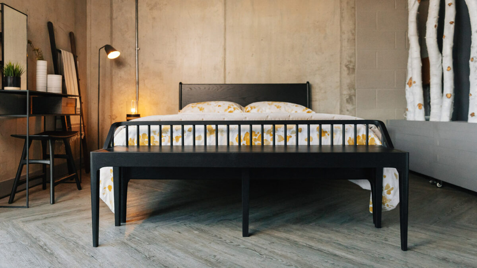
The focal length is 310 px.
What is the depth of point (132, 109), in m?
4.457
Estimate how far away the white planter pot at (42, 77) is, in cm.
323.2
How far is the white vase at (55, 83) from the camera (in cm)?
336.1
